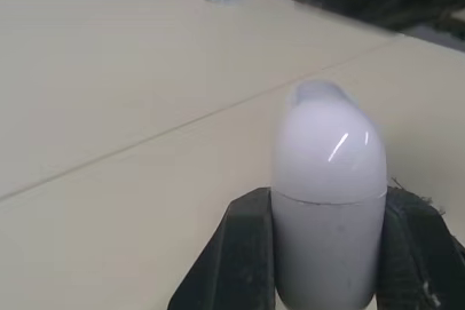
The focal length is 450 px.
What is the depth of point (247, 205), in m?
0.080
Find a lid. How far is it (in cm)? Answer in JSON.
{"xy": [328, 146], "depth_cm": 7.4}
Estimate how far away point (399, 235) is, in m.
0.072
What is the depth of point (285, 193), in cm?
7.6
